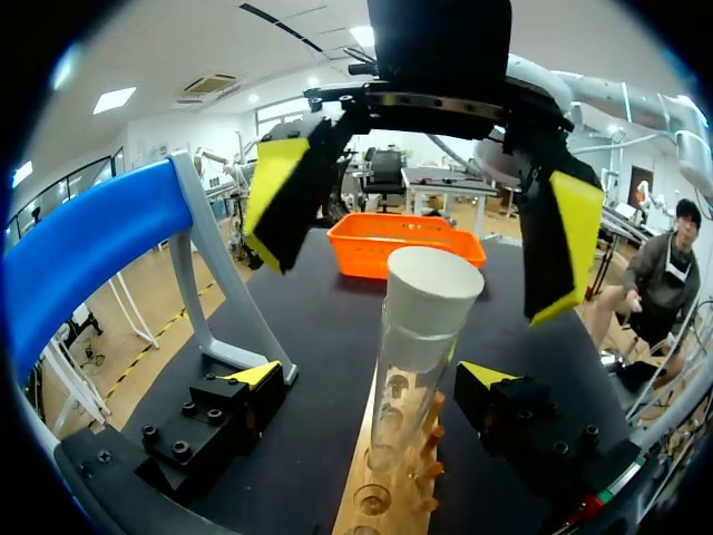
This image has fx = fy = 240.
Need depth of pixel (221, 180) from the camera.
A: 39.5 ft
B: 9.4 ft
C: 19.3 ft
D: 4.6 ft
B

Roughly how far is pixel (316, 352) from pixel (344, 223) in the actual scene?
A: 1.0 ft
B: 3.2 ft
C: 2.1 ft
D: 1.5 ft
A

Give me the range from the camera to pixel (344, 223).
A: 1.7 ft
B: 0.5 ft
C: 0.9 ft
A

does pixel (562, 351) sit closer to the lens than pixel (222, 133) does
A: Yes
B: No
A

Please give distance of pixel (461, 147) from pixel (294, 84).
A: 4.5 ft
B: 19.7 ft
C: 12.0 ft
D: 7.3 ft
C

